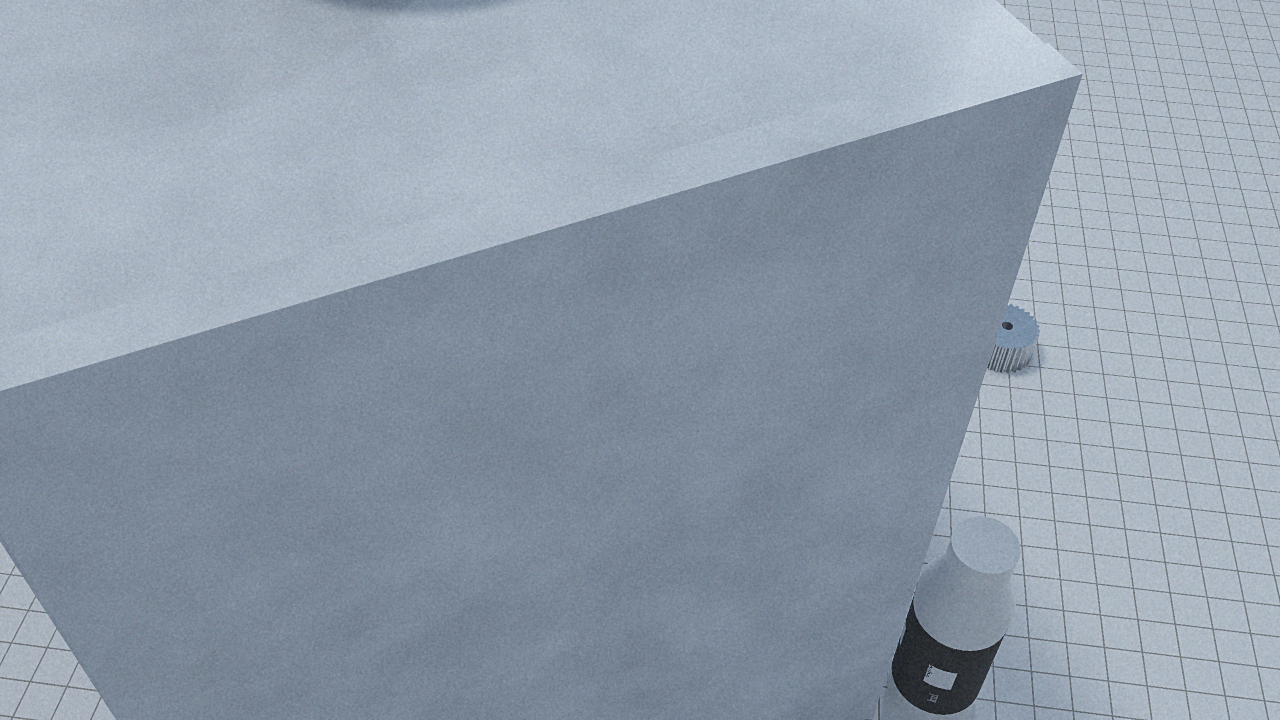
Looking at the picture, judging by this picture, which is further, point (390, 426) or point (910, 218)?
point (910, 218)

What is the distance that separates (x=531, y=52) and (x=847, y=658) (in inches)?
13.28

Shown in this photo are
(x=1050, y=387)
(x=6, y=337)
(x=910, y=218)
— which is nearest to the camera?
(x=6, y=337)

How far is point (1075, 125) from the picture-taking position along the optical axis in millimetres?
971

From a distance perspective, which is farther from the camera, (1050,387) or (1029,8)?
(1029,8)

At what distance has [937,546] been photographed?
2.350ft

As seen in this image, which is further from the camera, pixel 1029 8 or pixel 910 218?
pixel 1029 8

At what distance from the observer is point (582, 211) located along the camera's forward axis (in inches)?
12.39

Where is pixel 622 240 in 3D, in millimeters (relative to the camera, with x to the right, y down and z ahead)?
(-4, -30, 324)

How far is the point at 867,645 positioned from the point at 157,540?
13.73 inches

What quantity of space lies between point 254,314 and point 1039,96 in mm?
218

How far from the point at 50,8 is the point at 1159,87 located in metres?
0.866

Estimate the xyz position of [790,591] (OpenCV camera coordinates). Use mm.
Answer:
(60, 92, 507)

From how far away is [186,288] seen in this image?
29.5 cm

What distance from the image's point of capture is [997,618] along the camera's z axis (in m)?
0.573

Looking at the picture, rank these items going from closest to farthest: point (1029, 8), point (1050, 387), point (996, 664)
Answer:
point (996, 664)
point (1050, 387)
point (1029, 8)

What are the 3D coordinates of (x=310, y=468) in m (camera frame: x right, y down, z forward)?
(-0.086, 0.028, 0.334)

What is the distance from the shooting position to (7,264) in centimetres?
30.1

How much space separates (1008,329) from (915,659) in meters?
0.272

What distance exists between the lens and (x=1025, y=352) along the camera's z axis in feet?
2.598

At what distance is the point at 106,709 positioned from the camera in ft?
2.117

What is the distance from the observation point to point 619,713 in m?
0.519

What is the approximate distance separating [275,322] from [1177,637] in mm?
557
